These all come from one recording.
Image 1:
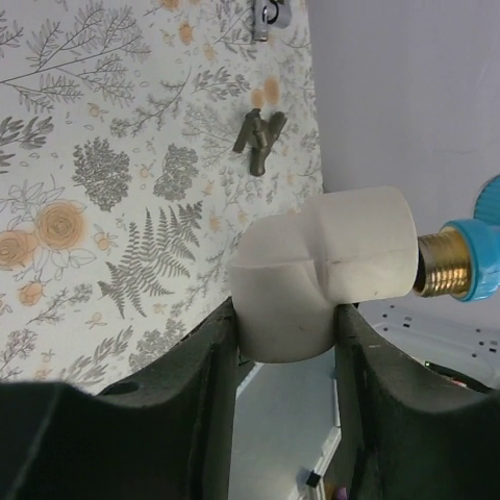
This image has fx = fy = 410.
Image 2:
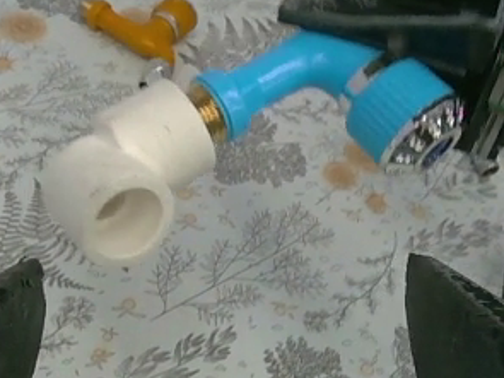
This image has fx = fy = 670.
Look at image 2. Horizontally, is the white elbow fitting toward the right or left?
left
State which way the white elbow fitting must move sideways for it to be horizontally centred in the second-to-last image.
left
